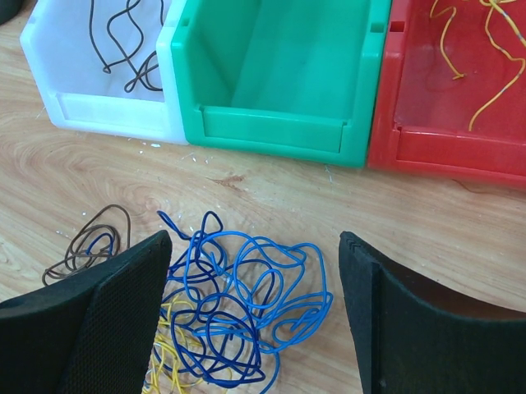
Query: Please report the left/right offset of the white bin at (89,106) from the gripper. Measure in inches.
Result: Should be 5.0 in left.
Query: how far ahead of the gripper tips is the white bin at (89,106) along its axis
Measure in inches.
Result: Close to 5.3 in.
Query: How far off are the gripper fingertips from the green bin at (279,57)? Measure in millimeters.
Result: Roughly 186 mm.
